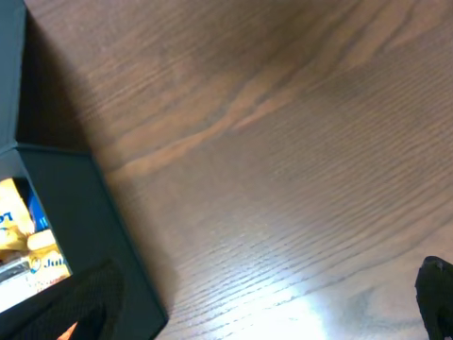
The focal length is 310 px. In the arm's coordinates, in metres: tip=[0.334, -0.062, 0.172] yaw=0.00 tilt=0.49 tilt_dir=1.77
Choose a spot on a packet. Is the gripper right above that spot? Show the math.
Packet: at (6, 227)
Where the gripper would land: (288, 218)
Offset right in the picture ≈ -0.235 m
Offset up in the picture ≈ -0.006 m
Picture right, in the arm's axes = (cos(yaw), sin(yaw)) = (cos(0.00), sin(0.00)) = (1.000, 0.000)
Picture up, in the arm's axes = (-sin(yaw), cos(yaw)) = (0.000, 1.000)
Move = offset right × picture right + offset up × picture up = -0.235 × (1.000, 0.000) + (-0.006) × (0.000, 1.000) = (-0.235, -0.006) m
Target = tip + move = (0.334, -0.062) + (-0.235, -0.006) = (0.099, -0.068) m
Distance to move = √((-0.235)² + (-0.006)²) = 0.235 m
Lined up (within 0.02 m)? 0.235 ≥ 0.02, so no
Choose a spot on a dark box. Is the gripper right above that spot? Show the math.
Dark box: at (6, 155)
Where the gripper would land: (288, 218)
Offset right in the picture ≈ -0.204 m
Offset up in the picture ≈ 0.051 m
Picture right, in the arm's axes = (cos(yaw), sin(yaw)) = (cos(0.00), sin(0.00)) = (1.000, 0.000)
Picture up, in the arm's axes = (-sin(yaw), cos(yaw)) = (0.000, 1.000)
Move = offset right × picture right + offset up × picture up = -0.204 × (1.000, 0.000) + 0.051 × (0.000, 1.000) = (-0.204, 0.051) m
Target = tip + move = (0.334, -0.062) + (-0.204, 0.051) = (0.130, -0.011) m
Distance to move = √((-0.204)² + 0.051²) = 0.210 m
Lined up (within 0.02 m)? 0.210 ≥ 0.02, so no
